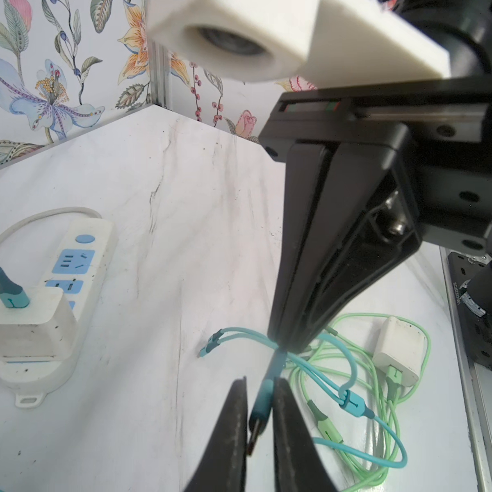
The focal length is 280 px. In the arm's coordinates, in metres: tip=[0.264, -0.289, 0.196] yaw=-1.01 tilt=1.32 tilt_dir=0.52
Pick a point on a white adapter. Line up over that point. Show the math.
White adapter: pixel (400, 349)
Spot straight below the gripper: (259, 401)
Offset right in the picture ≈ 0.184 m
Offset up in the picture ≈ 0.117 m
Picture right, in the arm's axes = (cos(yaw), sin(yaw)) = (cos(-1.01), sin(-1.01)) = (0.532, -0.847)
Picture up, in the arm's axes = (-sin(yaw), cos(yaw)) = (0.847, 0.532)
Move = offset right × picture right + offset up × picture up = 0.184 × (0.532, -0.847) + 0.117 × (0.847, 0.532) = (0.197, -0.094) m
Goal = tip + move = (0.264, -0.289) + (0.197, -0.094) = (0.461, -0.383) m
Length of the move = √(0.197² + (-0.094)²) = 0.218 m
Lined up before moving (within 0.02 m)? 0.218 ≥ 0.02, so no
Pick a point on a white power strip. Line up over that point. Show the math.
White power strip: pixel (34, 370)
Spot straight below the gripper: (259, 401)
Offset right in the picture ≈ -0.162 m
Offset up in the picture ≈ 0.065 m
Picture right, in the arm's axes = (cos(yaw), sin(yaw)) = (cos(-1.01), sin(-1.01)) = (0.532, -0.847)
Picture up, in the arm's axes = (-sin(yaw), cos(yaw)) = (0.847, 0.532)
Move = offset right × picture right + offset up × picture up = -0.162 × (0.532, -0.847) + 0.065 × (0.847, 0.532) = (-0.031, 0.172) m
Goal = tip + move = (0.264, -0.289) + (-0.031, 0.172) = (0.233, -0.117) m
Length of the move = √((-0.031)² + 0.172²) = 0.175 m
Lined up before moving (within 0.02 m)? 0.175 ≥ 0.02, so no
